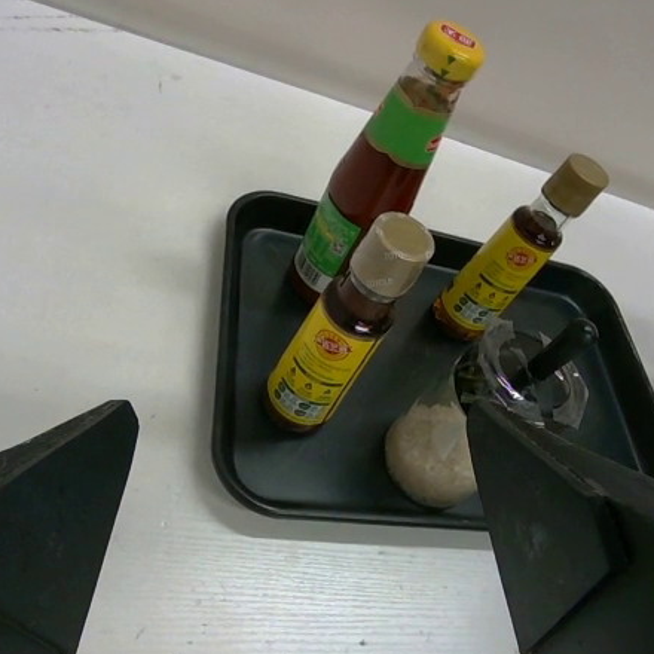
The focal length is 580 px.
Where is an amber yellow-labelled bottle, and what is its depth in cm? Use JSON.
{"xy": [522, 245], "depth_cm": 36.6}
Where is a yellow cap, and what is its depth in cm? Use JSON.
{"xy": [449, 48], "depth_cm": 27.0}
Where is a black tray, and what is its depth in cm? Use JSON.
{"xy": [326, 474], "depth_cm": 34.0}
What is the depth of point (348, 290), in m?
0.262
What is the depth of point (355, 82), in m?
0.597
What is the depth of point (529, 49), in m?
0.554
